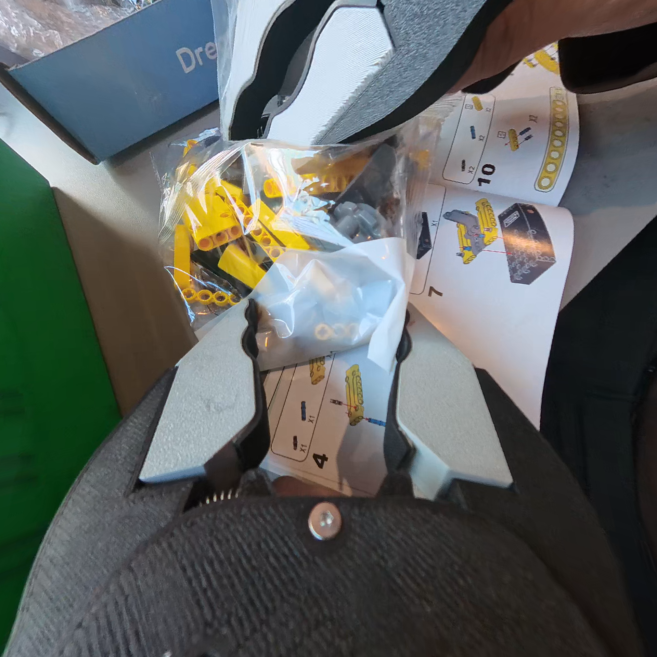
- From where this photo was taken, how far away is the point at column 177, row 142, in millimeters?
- 197 mm
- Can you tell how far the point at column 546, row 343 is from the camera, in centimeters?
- 13.2 cm
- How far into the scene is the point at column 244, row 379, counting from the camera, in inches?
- 3.3 in
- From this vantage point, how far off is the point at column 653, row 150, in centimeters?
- 17.2 cm
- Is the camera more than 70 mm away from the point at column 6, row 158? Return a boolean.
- True
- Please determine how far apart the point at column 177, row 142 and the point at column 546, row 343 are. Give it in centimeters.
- 26.2 cm
